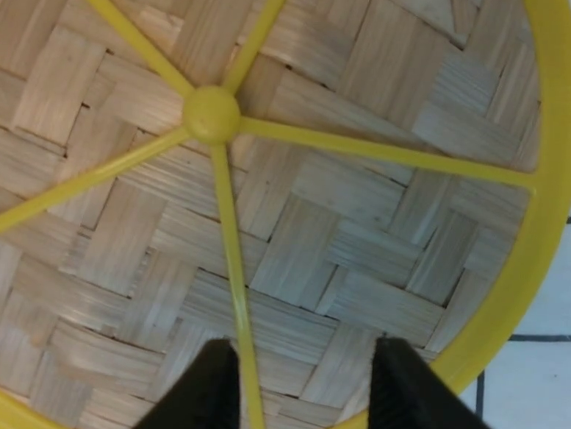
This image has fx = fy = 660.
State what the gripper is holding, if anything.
Nothing visible between its fingers
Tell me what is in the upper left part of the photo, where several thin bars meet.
It is a rounded yellow hub with yellow spokes coming out of it.
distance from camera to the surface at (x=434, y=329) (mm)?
~196 mm.
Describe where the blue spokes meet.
The spokes are yellow rather than blue, and they meet at a round knob in the upper left.
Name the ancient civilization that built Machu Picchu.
Machu Picchu was built by the Inca civilization.
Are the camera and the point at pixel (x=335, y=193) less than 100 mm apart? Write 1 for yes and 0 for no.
0
